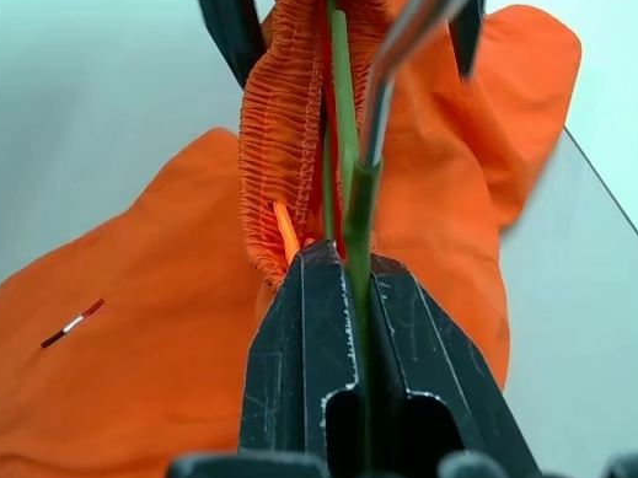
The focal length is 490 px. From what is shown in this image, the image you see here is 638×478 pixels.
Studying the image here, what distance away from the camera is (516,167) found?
0.285 m

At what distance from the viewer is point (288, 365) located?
6.3 cm

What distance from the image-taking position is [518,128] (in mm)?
296

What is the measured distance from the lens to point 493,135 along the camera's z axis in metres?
0.280

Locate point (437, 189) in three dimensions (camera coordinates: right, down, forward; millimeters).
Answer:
(63, -27, 261)

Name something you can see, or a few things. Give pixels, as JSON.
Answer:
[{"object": "wire hanger", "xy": [346, 94]}]

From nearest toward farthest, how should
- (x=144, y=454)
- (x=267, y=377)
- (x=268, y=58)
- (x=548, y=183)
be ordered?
(x=267, y=377) → (x=268, y=58) → (x=144, y=454) → (x=548, y=183)

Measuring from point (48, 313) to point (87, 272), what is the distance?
28 mm

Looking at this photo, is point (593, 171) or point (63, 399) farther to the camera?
point (593, 171)

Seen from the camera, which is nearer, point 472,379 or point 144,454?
point 472,379

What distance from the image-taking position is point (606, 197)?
0.326 meters

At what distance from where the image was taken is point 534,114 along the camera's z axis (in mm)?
307

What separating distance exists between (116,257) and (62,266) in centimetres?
2.9

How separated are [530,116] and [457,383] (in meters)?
0.287

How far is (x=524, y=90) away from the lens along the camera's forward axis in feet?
1.020

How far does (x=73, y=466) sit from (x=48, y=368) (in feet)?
0.162

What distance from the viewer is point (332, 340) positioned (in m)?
0.064

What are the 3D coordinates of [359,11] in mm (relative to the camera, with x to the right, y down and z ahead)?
(12, -66, 140)
